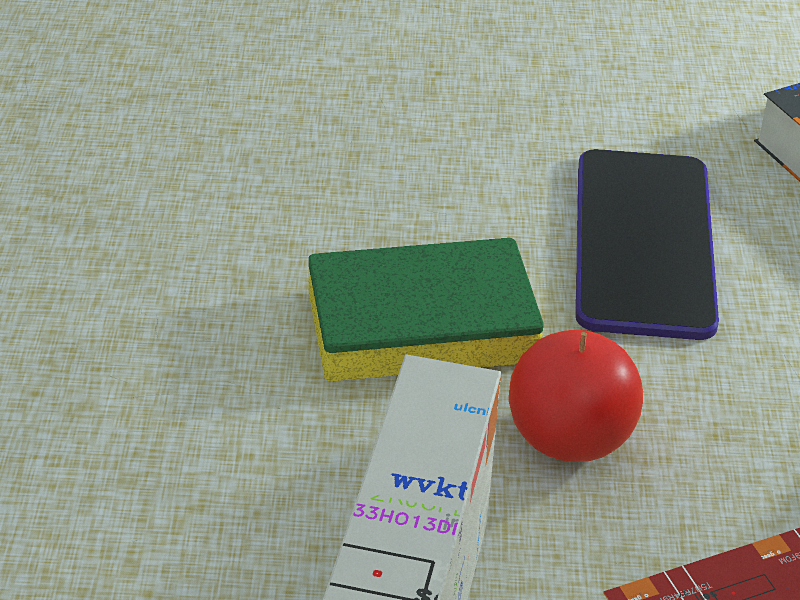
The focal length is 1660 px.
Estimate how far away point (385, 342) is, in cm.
79.4
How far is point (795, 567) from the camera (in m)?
0.69
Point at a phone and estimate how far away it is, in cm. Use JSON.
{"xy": [645, 246], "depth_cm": 88.0}
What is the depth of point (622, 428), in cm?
74.4
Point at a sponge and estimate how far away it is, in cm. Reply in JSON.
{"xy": [421, 306], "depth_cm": 81.2}
